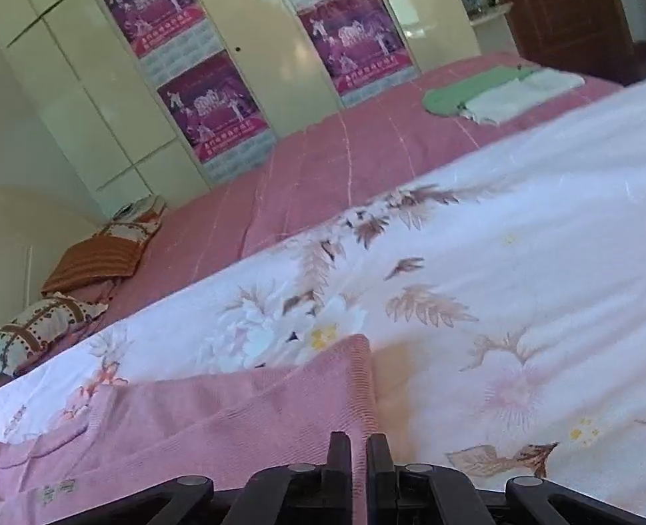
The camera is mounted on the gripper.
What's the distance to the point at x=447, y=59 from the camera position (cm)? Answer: ~221.6 cm.
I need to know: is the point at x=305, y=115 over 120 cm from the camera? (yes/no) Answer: Yes.
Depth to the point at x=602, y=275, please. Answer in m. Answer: ~0.201 m.
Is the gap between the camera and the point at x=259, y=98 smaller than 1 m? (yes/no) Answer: No.
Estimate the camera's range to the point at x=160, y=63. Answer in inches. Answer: ~85.4 in.
